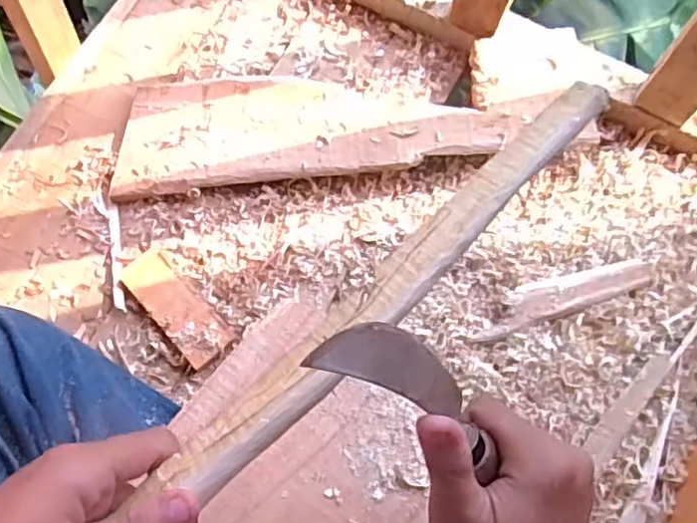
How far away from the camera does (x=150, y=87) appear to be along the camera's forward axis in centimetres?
67.0

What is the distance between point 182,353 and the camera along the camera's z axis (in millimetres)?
579

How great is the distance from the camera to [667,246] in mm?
656

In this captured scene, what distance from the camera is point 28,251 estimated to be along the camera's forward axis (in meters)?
0.612

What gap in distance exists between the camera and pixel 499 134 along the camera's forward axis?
65.6 cm

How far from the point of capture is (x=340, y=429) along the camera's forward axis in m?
0.394

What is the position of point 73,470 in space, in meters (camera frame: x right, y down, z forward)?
(-0.108, 0.082, 0.246)

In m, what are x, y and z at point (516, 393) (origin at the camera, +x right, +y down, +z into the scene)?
(0.146, 0.117, 0.587)

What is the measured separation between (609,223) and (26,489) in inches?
22.71

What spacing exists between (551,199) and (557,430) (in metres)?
0.227

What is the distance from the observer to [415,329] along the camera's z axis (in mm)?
608

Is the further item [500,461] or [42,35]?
[42,35]

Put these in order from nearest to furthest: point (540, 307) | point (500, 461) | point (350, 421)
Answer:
1. point (500, 461)
2. point (350, 421)
3. point (540, 307)

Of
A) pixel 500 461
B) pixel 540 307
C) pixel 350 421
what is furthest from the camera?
pixel 540 307

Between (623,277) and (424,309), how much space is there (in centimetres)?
18.3

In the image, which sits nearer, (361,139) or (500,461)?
(500,461)

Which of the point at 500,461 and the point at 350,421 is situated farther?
the point at 350,421

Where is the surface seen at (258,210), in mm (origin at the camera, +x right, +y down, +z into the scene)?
(-89, -49, 642)

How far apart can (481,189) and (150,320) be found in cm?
39.7

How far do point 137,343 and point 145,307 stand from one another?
3.4 centimetres

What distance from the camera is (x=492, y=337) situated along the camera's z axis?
60.5 centimetres

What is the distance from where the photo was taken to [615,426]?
0.566 meters

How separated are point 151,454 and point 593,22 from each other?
6.904ft
